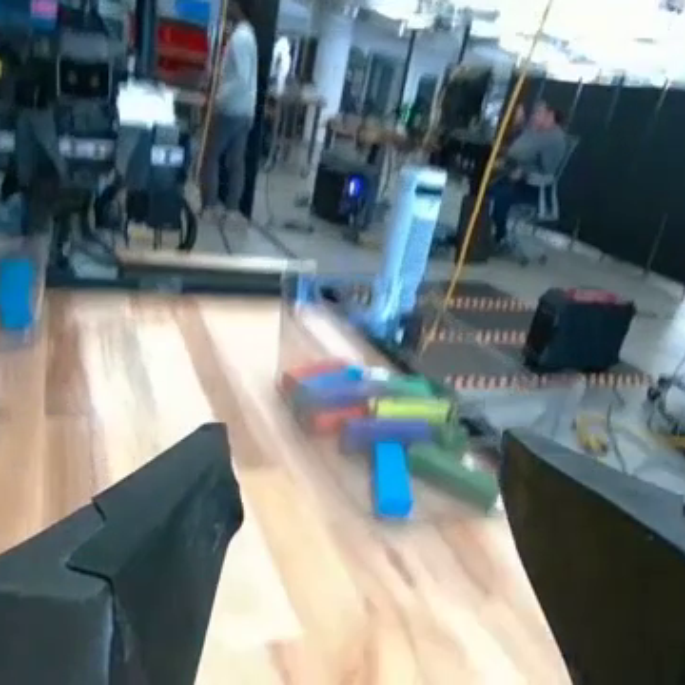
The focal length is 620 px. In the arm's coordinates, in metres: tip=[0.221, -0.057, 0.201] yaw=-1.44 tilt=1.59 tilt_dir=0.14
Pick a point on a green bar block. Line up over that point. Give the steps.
Green bar block: at (436, 465)
Where the gripper would land: below the picture
Gap right in the picture ≈ 0.119 m
Gap up in the picture ≈ 0.329 m
Picture right, in the arm's axes = (cos(yaw), sin(yaw)) = (cos(-1.44), sin(-1.44)) = (0.130, -0.991)
Picture up, in the arm's axes = (-sin(yaw), cos(yaw)) = (0.991, 0.130)
Move = gap right × picture right + gap up × picture up = 0.119 × (0.130, -0.991) + 0.329 × (0.991, 0.130) = (0.342, -0.075) m
Target = tip + move = (0.221, -0.057) + (0.342, -0.075) = (0.563, -0.132) m
Length of the move = √(0.342² + (-0.075)²) = 0.350 m
Lined up to begin with (within 0.02 m)? 0.350 ≥ 0.02, so no
